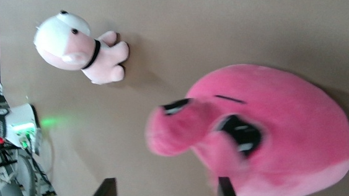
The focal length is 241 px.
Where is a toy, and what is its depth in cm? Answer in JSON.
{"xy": [274, 136], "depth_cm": 19.7}
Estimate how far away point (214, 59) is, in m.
0.391
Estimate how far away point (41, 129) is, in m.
1.084
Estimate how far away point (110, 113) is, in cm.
63.8
